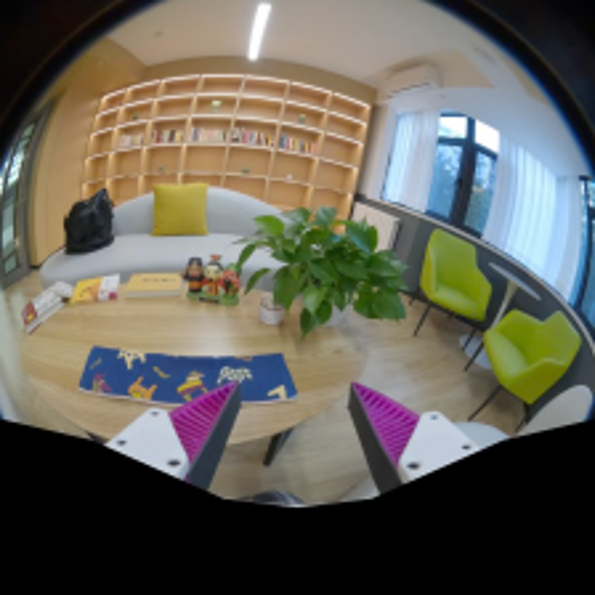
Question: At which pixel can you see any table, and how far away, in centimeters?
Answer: (160, 325), 55 cm

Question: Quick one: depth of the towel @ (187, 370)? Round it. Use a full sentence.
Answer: The depth of the towel @ (187, 370) is 44 cm.

